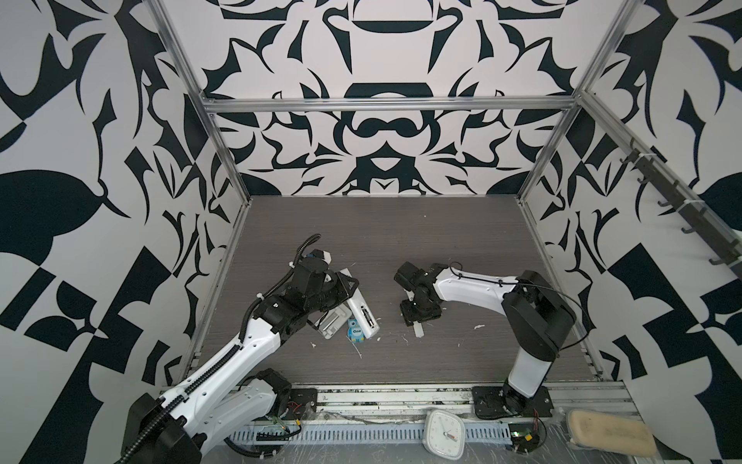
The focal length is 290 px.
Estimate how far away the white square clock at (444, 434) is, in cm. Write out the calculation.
Actual span ≈ 9.8 cm
Edge pixels: (424, 431), (465, 438)
Apparent span = √((465 − 424)² + (438 − 431)²) = 42 px
Depth = focal length × actual span / apparent span = 290 × 9.8 / 42 = 67.7 cm
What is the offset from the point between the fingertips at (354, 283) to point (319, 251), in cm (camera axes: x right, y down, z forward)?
-8.7, -9.0, -4.0
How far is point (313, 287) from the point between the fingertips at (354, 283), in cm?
20.2
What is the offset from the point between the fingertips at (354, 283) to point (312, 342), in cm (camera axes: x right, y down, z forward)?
-12.8, 18.5, 6.9
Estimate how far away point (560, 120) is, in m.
0.994
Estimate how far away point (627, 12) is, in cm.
74.8
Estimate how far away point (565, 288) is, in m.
1.008
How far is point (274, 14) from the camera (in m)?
0.771
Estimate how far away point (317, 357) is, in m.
0.843
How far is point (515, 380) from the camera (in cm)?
63.3
